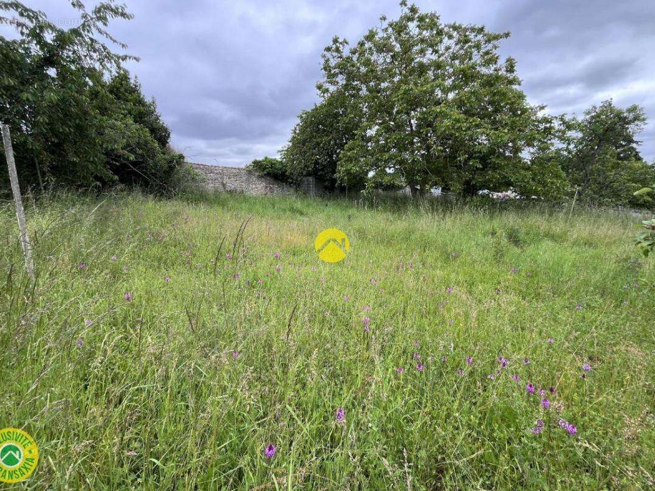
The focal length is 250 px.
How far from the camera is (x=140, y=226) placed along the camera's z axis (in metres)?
4.33

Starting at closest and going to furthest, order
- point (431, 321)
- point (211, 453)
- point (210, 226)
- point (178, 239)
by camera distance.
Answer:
point (211, 453)
point (431, 321)
point (178, 239)
point (210, 226)

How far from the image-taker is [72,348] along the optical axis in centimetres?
137

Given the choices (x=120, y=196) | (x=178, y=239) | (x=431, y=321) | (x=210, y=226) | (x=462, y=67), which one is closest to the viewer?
(x=431, y=321)

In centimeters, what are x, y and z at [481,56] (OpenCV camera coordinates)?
(660, -808, 1042)

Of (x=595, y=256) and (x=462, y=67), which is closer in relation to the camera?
(x=595, y=256)

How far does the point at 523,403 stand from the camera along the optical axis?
49.4 inches

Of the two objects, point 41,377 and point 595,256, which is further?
point 595,256

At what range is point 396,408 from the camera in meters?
1.28

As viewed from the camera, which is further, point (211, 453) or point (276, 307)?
point (276, 307)

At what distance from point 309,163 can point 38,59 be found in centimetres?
1008

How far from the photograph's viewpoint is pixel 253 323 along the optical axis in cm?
175

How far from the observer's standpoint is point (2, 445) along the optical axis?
788 mm

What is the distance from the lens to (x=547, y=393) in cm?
137

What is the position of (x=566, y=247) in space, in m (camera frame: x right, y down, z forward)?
(4.61, 0.04, 4.67)

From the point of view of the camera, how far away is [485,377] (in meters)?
1.53

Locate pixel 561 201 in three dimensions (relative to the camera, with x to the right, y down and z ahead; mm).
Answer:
(9668, -1818, 10006)

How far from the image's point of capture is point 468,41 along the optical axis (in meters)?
10.5

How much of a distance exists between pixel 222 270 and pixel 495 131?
9.83 m

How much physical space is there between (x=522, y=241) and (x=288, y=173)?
1239 centimetres

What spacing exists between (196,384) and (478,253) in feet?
13.8

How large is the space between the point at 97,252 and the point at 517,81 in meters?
15.1

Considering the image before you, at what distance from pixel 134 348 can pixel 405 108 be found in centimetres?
1110
